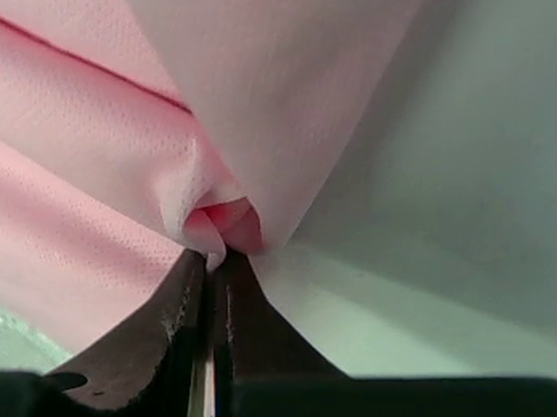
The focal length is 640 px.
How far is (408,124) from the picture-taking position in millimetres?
111

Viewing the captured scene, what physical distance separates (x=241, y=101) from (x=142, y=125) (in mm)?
27

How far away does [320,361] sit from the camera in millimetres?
82

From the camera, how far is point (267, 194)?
0.417ft

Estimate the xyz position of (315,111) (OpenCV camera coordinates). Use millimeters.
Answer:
(6, -17, 112)

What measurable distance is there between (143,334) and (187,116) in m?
0.053

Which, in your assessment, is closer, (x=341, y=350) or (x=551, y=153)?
(x=551, y=153)

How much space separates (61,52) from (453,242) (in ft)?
0.305

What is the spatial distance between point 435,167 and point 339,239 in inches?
1.51

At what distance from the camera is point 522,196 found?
4.37 inches

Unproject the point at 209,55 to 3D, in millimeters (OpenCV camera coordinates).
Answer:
(-12, -26, 108)

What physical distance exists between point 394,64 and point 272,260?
0.081m

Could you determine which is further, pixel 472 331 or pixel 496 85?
pixel 472 331

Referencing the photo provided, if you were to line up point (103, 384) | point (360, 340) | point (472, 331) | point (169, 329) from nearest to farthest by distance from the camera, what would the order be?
point (103, 384), point (169, 329), point (472, 331), point (360, 340)

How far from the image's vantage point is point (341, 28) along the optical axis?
9.8 cm

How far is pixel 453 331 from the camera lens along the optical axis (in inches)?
6.05

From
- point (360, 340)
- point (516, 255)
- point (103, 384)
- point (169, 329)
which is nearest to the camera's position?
point (103, 384)

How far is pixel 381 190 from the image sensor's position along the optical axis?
12.8 centimetres

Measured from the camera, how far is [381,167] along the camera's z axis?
12.3cm

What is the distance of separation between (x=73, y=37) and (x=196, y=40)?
0.124 feet

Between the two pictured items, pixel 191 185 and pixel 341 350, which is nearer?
pixel 191 185

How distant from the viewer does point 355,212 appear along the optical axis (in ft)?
0.452

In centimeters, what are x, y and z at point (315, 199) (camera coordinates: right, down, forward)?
(0.8, -0.2, 14.1)
